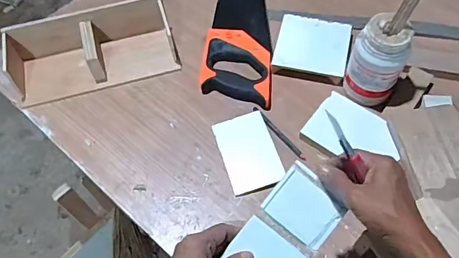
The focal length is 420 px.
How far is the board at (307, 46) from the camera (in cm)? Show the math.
Edge pixels: (276, 40), (348, 53)
True size ~ 12.4 cm
Size in pixels = sqrt((348 - 276)**2 + (53 - 40)**2) = 73 px
Distance from the camera = focal length * true size / size in pixels = 420 * 12.4 / 73 = 71.3 cm
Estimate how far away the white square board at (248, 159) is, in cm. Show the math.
Edge pixels: (236, 116), (262, 189)
True size ~ 11.5 cm
Size in pixels = sqrt((262 - 236)**2 + (189 - 116)**2) = 77 px
Distance from the camera = focal length * true size / size in pixels = 420 * 11.5 / 77 = 62.7 cm
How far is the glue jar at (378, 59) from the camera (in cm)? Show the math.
Edge pixels: (394, 12), (351, 100)
True size ~ 14.6 cm
Size in pixels = sqrt((394 - 351)**2 + (100 - 12)**2) = 98 px
Distance from the camera = focal length * true size / size in pixels = 420 * 14.6 / 98 = 62.6 cm
